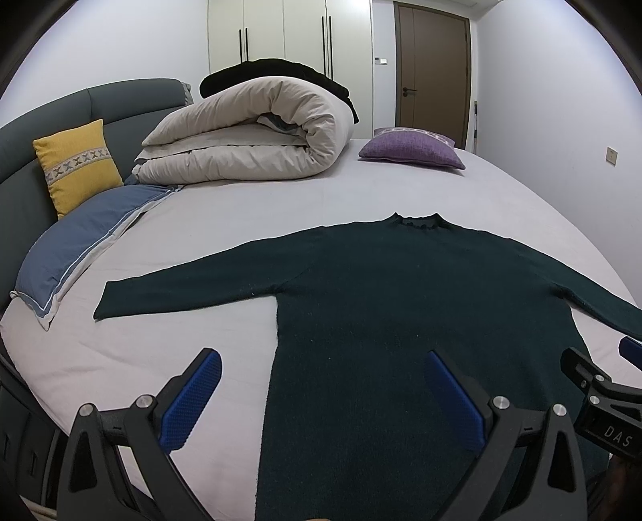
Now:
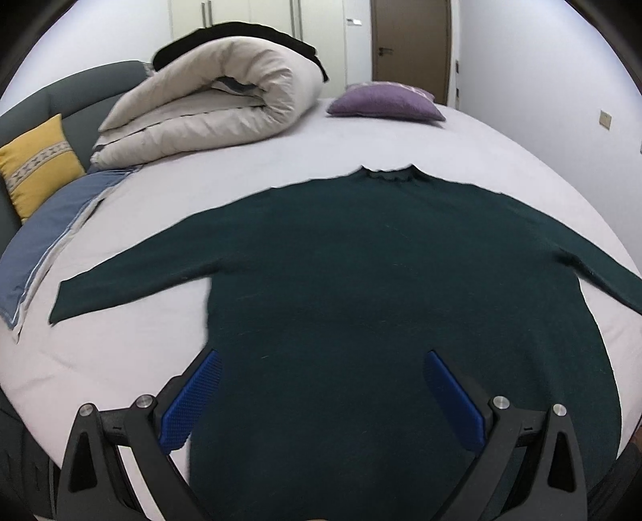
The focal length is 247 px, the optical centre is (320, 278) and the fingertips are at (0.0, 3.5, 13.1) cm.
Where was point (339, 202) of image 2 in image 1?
[380, 244]
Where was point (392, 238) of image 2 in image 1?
[423, 275]
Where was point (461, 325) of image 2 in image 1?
[472, 342]
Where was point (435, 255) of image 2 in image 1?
[454, 289]
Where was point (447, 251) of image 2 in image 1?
[464, 286]
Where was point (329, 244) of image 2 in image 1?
[375, 277]
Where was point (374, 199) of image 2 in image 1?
[406, 243]
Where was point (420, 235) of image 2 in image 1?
[444, 274]
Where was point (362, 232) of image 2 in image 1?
[400, 269]
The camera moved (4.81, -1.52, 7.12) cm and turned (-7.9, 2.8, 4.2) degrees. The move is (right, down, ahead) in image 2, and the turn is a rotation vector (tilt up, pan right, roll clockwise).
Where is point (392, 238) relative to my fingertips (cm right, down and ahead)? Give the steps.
Same point in image 1: (423, 275)
Lens distortion: too large to triangulate
Depth by eye ~ 26.0 cm
Right of the camera ~ 7.9 cm
Down from the camera ~ -4.4 cm
From the fingertips = (right, down, depth) - fingertips = (7.9, -4.4, 26.0) - (0.0, 3.5, 13.1) = (7.9, -7.9, 12.9) cm
Would the fingertips close on that exact spot? no
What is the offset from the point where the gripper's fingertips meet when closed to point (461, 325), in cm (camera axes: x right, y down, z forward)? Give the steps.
Same point in image 1: (472, 342)
Lens distortion: too large to triangulate
Depth by eye ~ 19.0 cm
Right of the camera ~ 12.5 cm
Down from the camera ~ 4.1 cm
From the fingertips = (right, down, depth) - fingertips = (12.5, 4.1, 19.0) - (0.0, 3.5, 13.1) = (12.5, 0.6, 5.9) cm
Would the fingertips close on that exact spot? no
